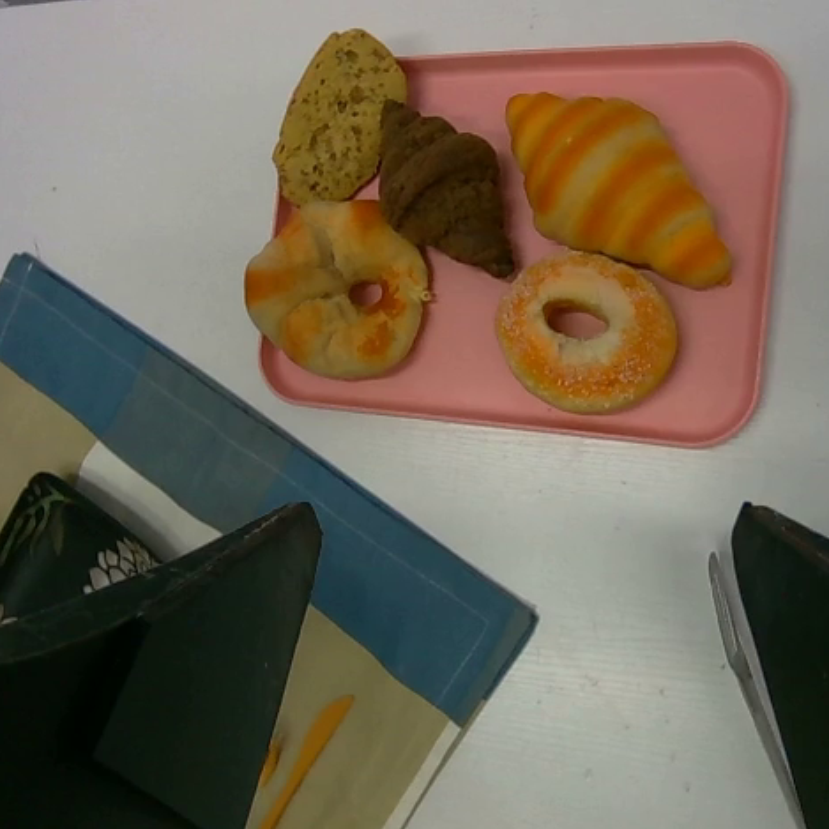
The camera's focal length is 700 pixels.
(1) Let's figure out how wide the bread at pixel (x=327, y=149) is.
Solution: About 5.8 cm across.
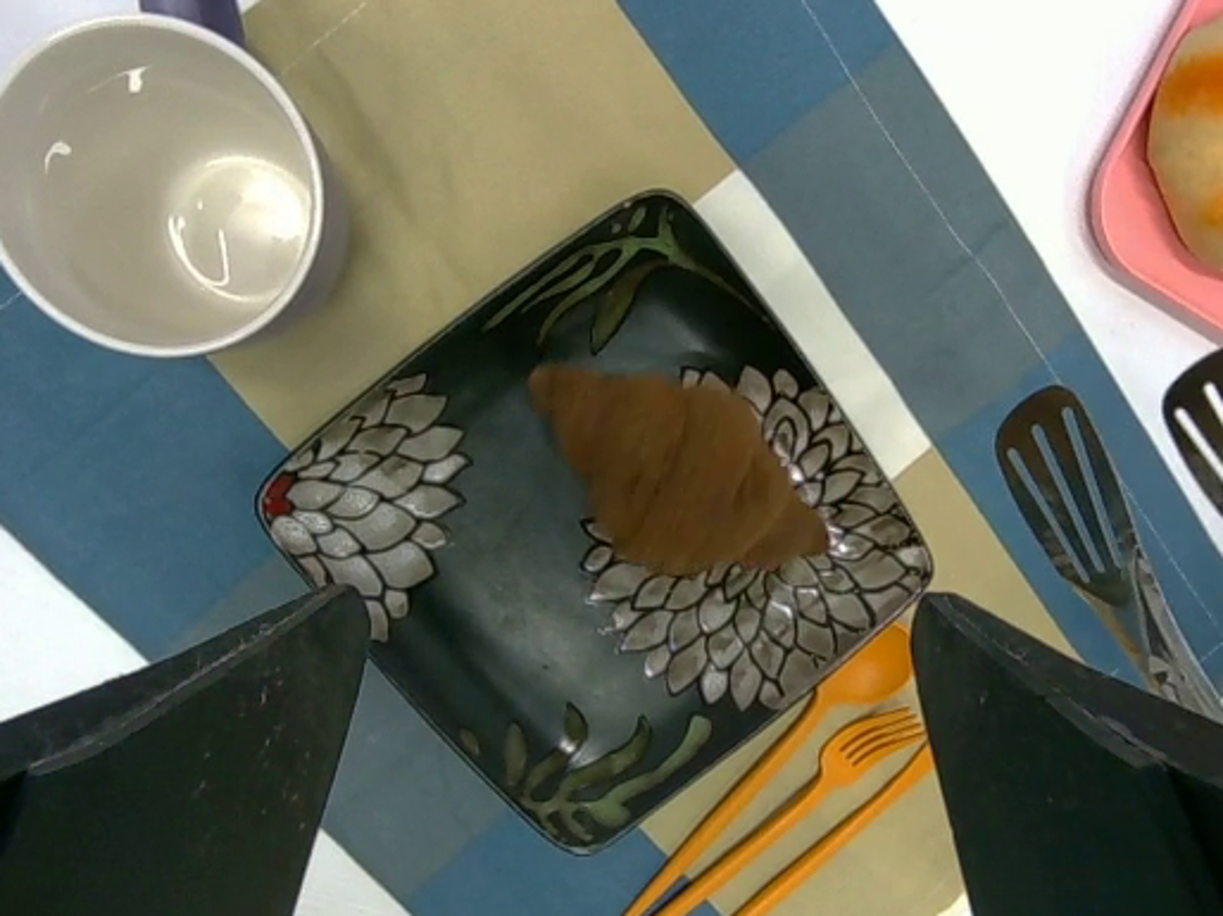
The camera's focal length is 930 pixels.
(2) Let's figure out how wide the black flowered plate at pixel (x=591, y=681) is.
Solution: About 19.2 cm across.
